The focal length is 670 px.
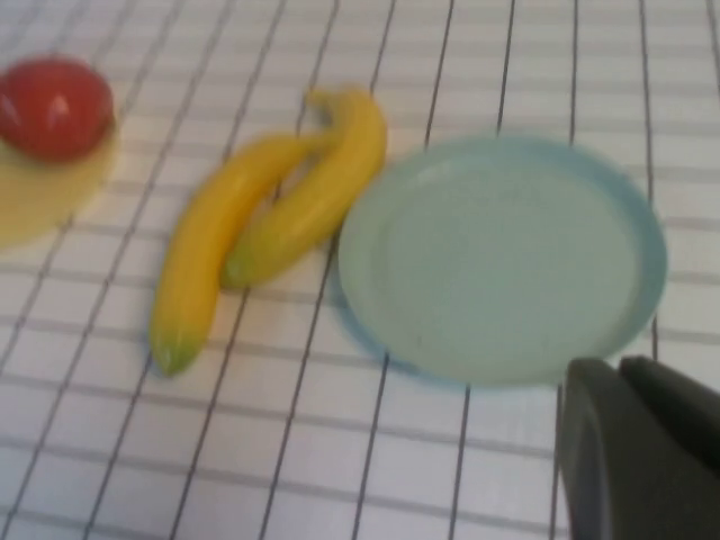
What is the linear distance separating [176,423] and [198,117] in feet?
0.791

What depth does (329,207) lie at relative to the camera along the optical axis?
1.367 feet

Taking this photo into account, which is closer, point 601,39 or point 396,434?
point 396,434

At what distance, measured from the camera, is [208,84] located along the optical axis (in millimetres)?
533

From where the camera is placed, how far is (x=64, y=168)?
1.622 feet

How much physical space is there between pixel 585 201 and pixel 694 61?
0.510 feet

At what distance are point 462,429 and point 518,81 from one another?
26.4cm

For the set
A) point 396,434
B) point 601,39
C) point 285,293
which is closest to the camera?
point 396,434

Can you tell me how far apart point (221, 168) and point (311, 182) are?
0.062m

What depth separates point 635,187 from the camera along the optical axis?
15.95 inches

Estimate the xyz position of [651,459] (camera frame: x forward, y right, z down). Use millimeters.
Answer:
(77, 34, 21)

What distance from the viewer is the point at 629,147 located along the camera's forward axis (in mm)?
446

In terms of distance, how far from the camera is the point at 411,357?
377 millimetres

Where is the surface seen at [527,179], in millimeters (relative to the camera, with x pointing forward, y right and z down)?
(438, 114, -64)

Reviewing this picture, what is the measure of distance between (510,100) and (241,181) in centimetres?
20.1

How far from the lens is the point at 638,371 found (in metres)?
0.107

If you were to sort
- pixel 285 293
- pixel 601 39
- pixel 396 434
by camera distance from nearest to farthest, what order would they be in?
pixel 396 434, pixel 285 293, pixel 601 39

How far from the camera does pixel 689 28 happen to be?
1.640 ft

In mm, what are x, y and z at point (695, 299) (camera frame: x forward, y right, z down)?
(384, 194, 12)

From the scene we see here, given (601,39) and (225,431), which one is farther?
(601,39)

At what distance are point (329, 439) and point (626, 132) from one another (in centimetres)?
28.1

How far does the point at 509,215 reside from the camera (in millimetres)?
425
